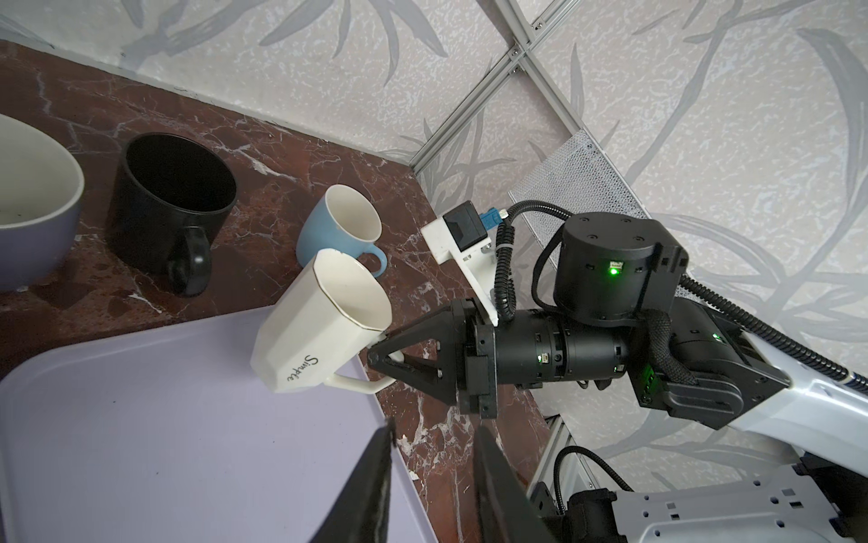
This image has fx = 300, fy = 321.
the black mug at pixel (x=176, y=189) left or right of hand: left
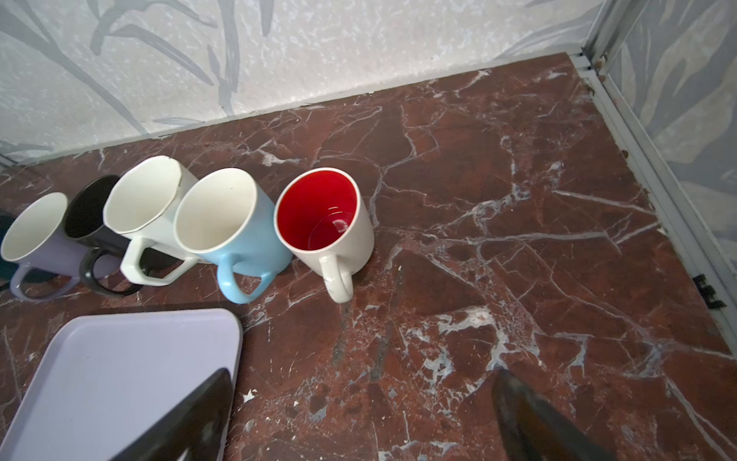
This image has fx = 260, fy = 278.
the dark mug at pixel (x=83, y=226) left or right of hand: left
